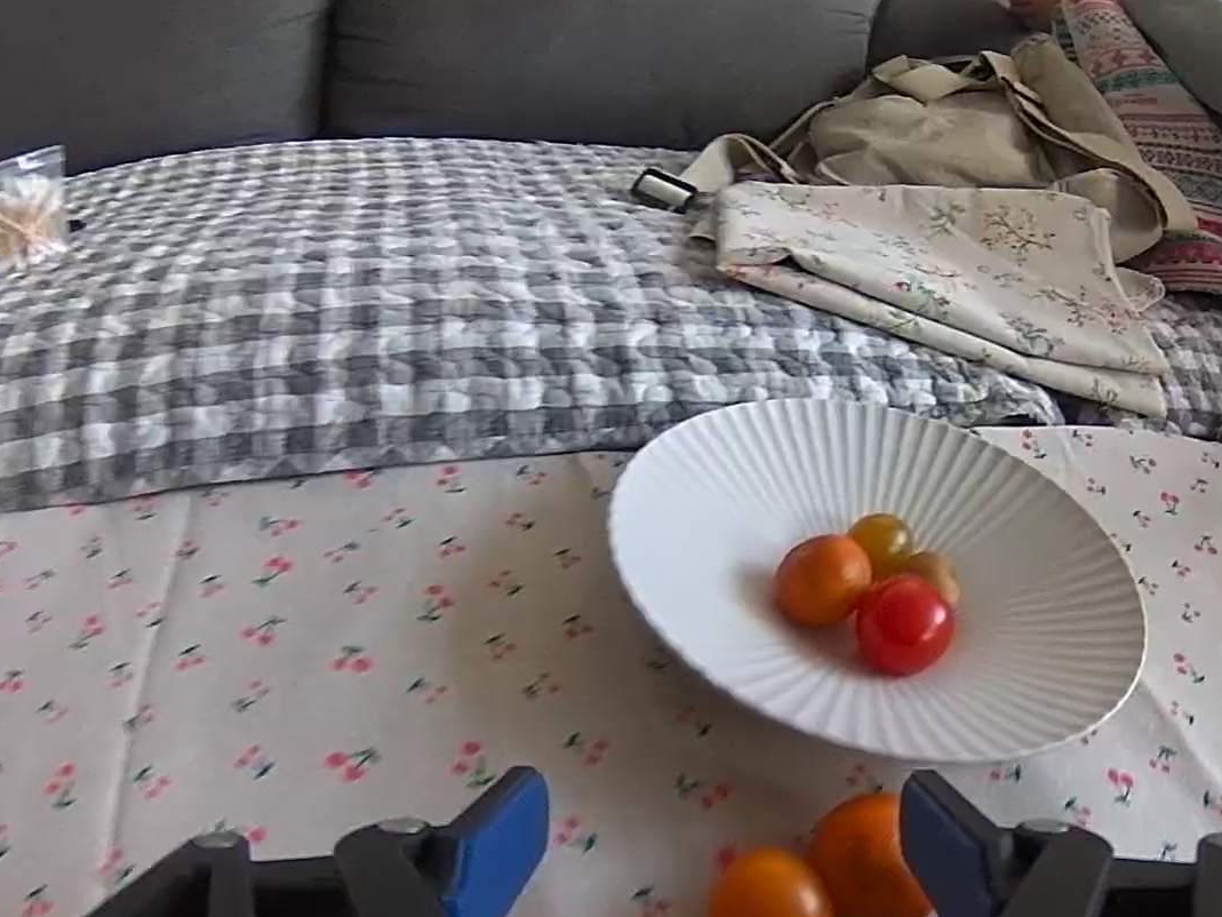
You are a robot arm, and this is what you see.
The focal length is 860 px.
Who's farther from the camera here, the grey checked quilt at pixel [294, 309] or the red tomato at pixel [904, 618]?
grey checked quilt
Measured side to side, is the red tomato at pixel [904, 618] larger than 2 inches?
no
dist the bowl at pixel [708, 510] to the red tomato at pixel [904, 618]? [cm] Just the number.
9.5
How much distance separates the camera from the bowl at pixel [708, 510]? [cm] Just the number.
35.2
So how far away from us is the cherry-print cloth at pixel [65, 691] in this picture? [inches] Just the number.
10.0
